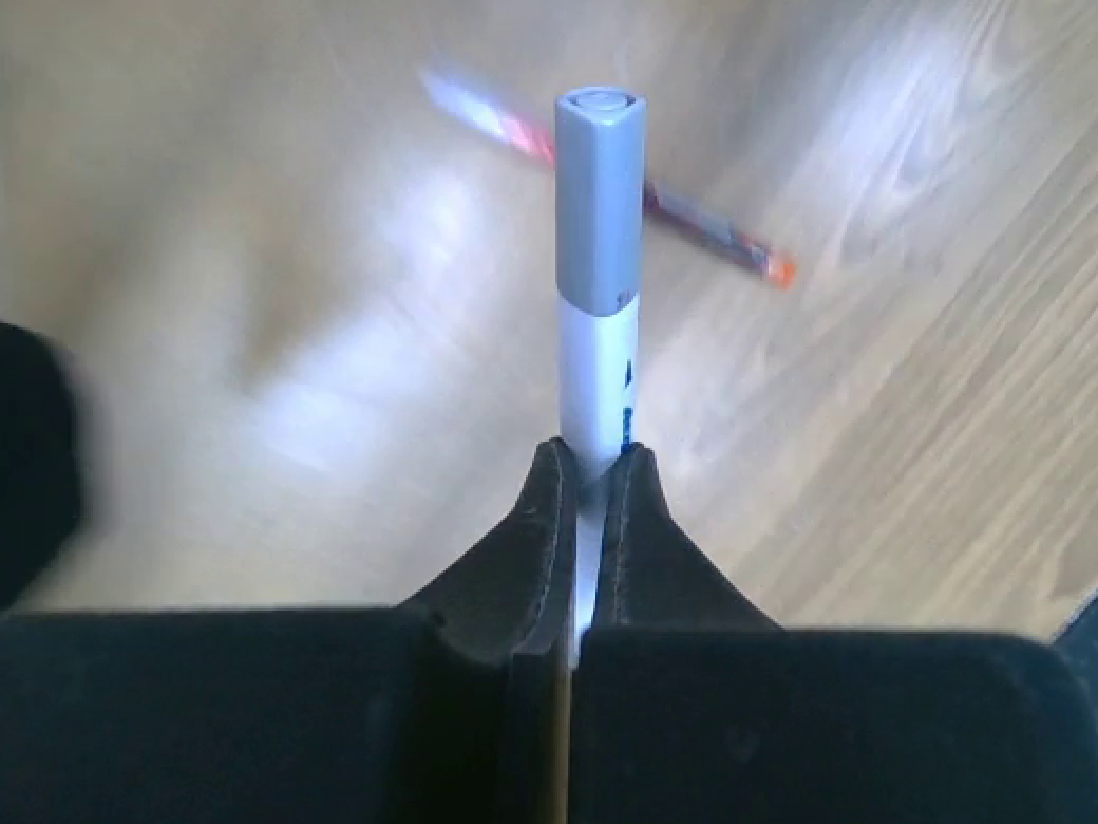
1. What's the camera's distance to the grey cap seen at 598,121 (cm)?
about 10.3 cm
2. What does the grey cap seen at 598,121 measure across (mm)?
about 11 mm
